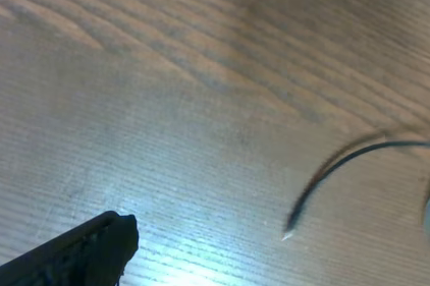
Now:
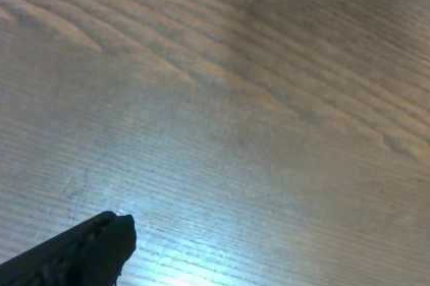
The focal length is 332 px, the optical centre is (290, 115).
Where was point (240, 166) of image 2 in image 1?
[242, 165]
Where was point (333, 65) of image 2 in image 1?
[335, 63]
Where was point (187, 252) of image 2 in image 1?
[189, 252]
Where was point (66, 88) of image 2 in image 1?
[67, 86]
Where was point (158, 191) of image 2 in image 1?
[159, 190]
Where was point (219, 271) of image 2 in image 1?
[220, 270]
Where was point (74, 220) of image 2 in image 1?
[75, 219]
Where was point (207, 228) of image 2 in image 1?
[208, 227]
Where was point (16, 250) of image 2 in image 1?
[17, 250]
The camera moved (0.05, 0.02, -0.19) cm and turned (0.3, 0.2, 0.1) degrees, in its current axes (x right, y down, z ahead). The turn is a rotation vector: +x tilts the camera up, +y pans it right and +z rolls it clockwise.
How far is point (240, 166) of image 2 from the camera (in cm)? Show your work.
In image 1: (242, 165)
Lens distortion: small
With the camera's turn undone = (242, 165) rotated by (-0.3, -0.2, -0.1) degrees = (241, 167)
Shift in x = 241 − 240 = 1 px, too small to triangulate
Depth ≈ 27.1 cm
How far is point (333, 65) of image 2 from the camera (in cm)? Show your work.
In image 1: (335, 63)
Lens distortion: small
With the camera's turn undone = (335, 63) rotated by (-0.3, -0.2, -0.1) degrees = (334, 65)
Shift in x = 334 − 333 = 1 px, too small to triangulate
Depth ≈ 28.3 cm
